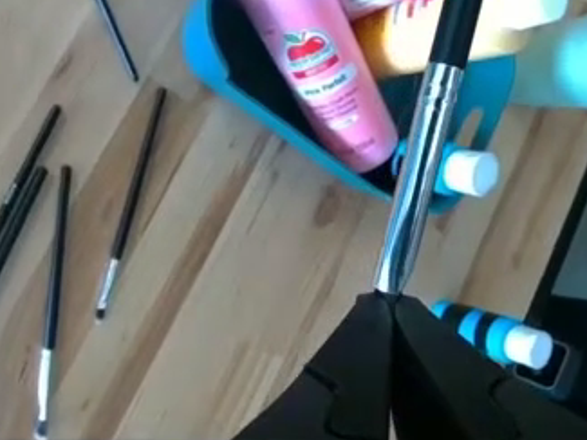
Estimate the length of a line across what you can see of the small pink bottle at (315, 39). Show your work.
Physical size ≈ 4.4 cm
Opposite edges: (275, 60), (347, 24)
Apparent size = √((347 - 275)² + (60 - 24)²) = 80 px
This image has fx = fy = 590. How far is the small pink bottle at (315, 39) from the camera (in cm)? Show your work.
Depth = focal length · physical size / apparent size = 590 · 4.4 / 80 = 32.5 cm
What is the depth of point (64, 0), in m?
0.316
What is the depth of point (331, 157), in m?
0.358
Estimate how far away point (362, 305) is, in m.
0.100
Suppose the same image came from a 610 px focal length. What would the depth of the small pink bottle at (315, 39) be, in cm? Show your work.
Depth = focal length · physical size / apparent size = 610 · 4.4 / 80 = 33.5 cm
